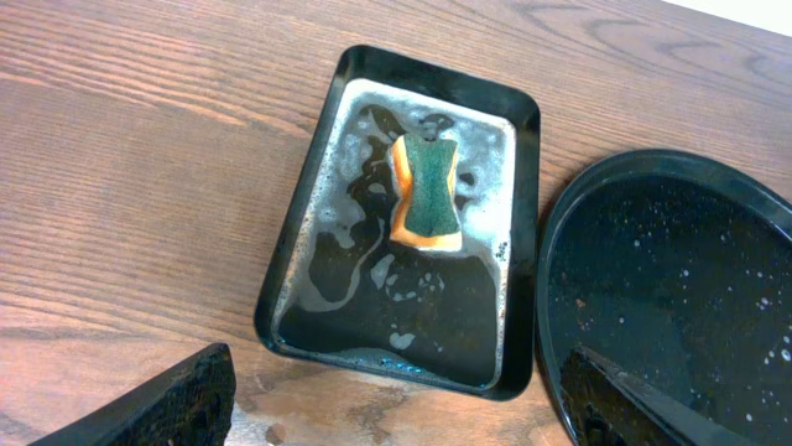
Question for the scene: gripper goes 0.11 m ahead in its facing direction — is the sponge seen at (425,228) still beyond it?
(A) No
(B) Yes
(B)
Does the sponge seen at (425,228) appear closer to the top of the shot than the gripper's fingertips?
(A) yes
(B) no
(A)
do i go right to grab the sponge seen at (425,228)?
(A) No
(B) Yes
(B)
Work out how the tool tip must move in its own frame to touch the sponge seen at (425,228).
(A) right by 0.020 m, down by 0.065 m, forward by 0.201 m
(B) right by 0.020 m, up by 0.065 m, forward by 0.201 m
(A)
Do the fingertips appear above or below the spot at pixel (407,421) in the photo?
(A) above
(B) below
(A)
